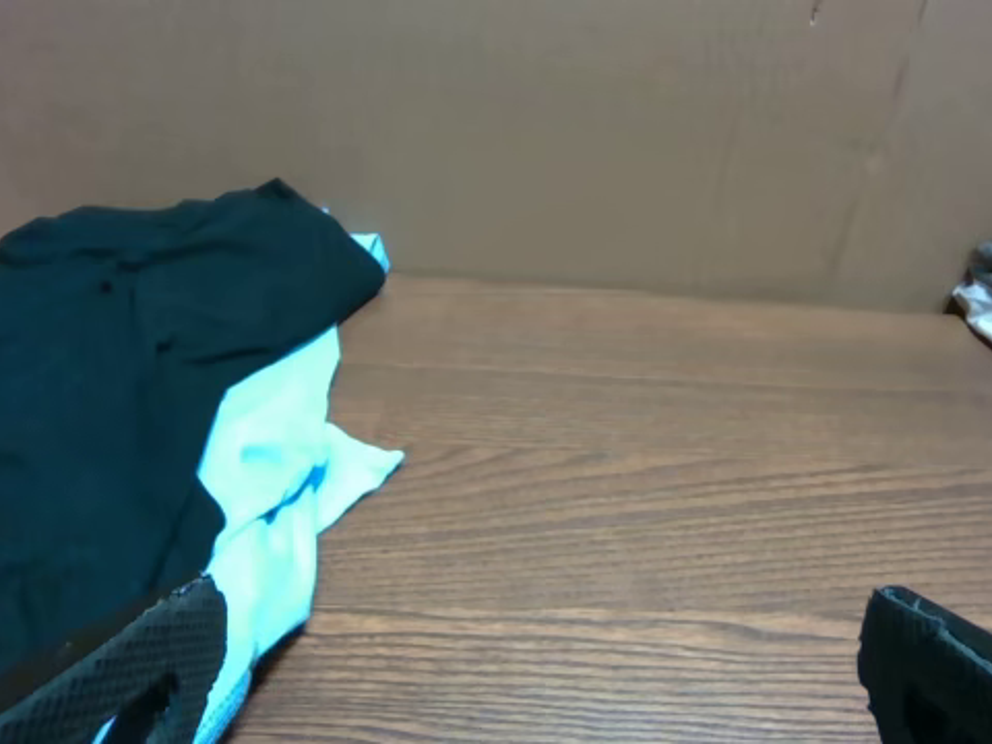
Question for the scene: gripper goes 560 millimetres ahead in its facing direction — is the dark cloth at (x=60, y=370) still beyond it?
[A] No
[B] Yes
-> [A]
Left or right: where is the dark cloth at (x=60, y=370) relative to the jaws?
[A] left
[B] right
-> [A]
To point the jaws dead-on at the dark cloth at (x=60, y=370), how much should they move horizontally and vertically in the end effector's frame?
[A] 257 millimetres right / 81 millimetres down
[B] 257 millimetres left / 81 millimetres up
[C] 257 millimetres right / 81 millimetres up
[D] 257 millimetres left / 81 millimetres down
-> [D]
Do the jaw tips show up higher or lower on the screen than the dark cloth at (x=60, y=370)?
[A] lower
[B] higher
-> [A]
